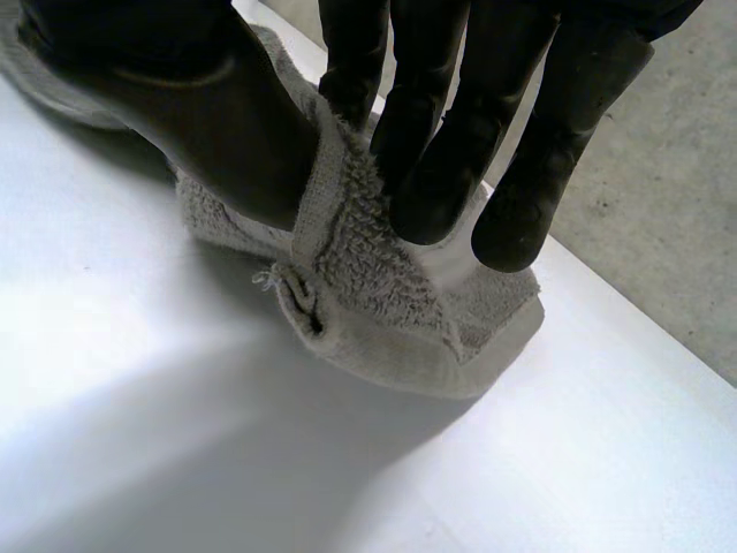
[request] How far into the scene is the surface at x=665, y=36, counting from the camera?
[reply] 54.5 cm
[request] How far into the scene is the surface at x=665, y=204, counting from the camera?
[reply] 57.2 cm
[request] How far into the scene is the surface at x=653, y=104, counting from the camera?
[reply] 56.2 cm
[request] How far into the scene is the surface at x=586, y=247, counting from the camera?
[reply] 63.3 cm
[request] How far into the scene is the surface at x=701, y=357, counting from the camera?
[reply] 57.3 cm
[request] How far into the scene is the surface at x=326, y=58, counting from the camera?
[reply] 81.6 cm
